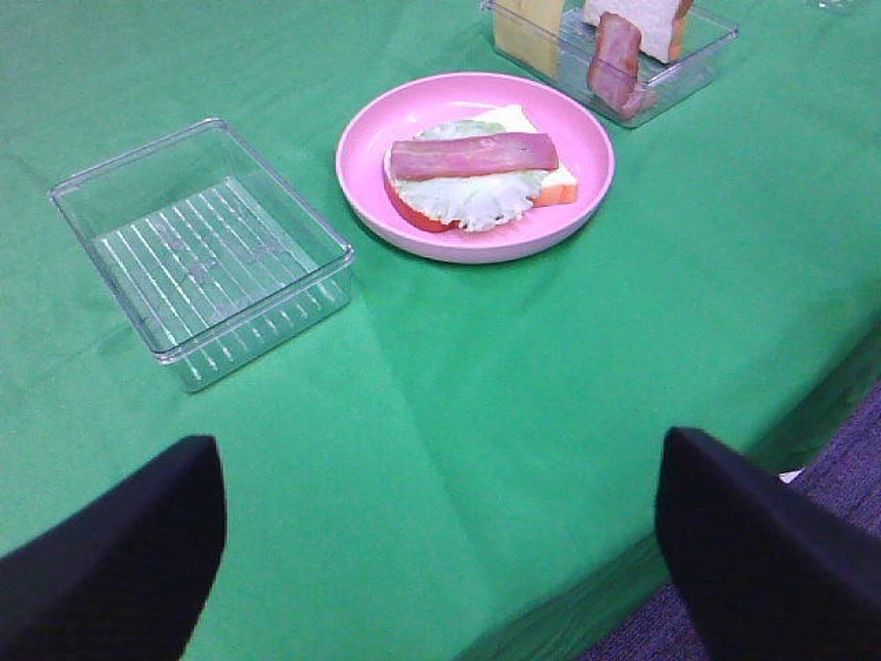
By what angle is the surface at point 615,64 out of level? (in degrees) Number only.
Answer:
85
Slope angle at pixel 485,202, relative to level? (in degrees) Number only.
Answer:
15
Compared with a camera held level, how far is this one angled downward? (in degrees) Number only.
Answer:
53
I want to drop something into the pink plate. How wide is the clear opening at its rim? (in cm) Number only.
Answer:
20
